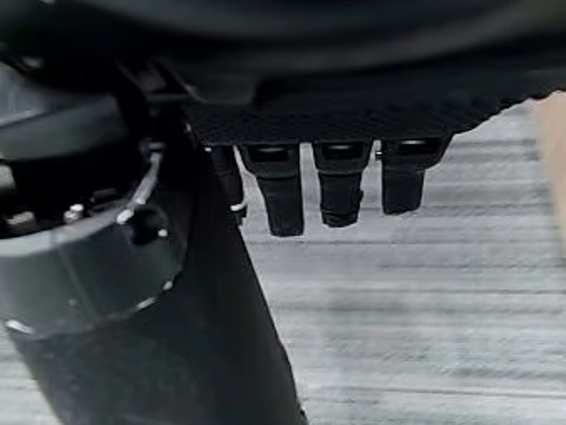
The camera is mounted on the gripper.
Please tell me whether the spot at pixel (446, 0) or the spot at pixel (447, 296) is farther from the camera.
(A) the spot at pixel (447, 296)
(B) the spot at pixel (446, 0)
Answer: A
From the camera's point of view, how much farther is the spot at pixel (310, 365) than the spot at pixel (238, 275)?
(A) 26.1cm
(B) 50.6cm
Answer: B
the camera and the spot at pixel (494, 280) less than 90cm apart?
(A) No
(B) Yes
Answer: B
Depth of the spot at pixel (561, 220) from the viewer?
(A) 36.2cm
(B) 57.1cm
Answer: B
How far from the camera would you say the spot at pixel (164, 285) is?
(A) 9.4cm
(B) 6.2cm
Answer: B
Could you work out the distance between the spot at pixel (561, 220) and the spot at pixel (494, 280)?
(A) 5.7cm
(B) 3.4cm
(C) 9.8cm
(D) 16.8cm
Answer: C
